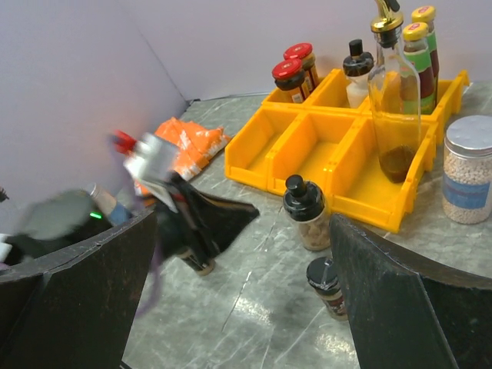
- The jar at (467, 199) or the black cap at (356, 44): which one is nearer the camera?
= jar
- How broad is the small dark bottle at (304, 207) (m)?
= 0.052
- Could you figure out which of the small dark bottle at (304, 207) and the tray at (318, 138) is farther away?
= tray
